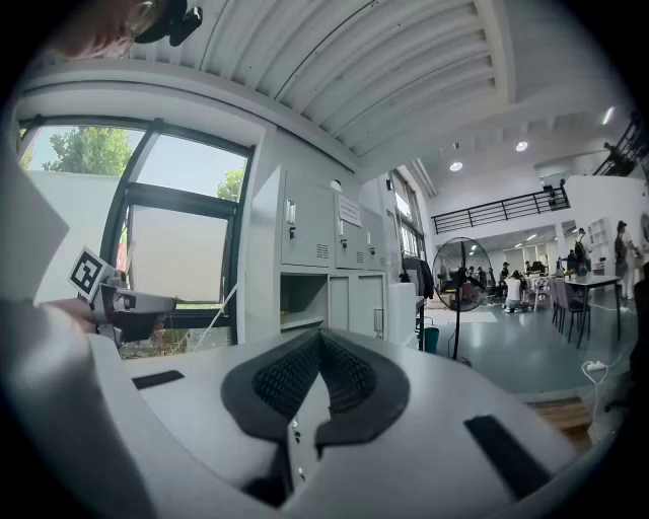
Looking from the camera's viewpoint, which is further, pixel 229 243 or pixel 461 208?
pixel 461 208

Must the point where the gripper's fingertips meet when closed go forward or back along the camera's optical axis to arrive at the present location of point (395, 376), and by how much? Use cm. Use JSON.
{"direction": "back", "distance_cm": 5.3}

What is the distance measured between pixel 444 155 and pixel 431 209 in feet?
7.06

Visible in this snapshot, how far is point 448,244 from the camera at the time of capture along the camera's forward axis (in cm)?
136.3

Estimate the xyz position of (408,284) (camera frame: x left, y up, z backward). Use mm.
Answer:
(-756, -259, -1248)

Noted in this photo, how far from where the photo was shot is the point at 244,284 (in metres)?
0.83

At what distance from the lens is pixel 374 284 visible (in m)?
0.62

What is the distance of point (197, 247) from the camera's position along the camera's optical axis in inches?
37.87

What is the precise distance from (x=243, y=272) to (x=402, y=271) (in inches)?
97.54

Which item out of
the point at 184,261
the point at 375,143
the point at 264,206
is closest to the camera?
the point at 264,206

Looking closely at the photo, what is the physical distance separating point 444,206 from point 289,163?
6.27 metres

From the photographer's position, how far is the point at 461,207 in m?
4.35

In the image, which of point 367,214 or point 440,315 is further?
point 440,315

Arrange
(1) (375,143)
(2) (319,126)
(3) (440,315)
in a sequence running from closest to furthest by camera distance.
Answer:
(2) (319,126) < (1) (375,143) < (3) (440,315)

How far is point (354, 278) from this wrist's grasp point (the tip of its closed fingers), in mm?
566

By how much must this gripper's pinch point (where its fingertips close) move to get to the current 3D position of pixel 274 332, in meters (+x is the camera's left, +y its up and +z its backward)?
(0.166, -0.224, -0.390)

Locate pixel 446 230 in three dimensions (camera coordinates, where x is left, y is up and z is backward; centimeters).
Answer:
(-479.9, 95.9, -496.9)

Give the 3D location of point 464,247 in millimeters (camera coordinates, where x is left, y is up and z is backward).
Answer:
(-1500, 79, -1277)

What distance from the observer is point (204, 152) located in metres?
1.01

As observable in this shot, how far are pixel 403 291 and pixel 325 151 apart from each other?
160.7 centimetres

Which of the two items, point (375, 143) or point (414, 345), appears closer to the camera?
point (414, 345)

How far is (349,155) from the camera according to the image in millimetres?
1662

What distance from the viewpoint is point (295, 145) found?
4.228ft

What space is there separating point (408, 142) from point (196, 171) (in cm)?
207.1

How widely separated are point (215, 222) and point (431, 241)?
625.7 cm

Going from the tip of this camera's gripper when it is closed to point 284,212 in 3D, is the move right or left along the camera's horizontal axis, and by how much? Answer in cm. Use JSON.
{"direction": "left", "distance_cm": 14.8}

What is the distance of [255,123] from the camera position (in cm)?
99.2
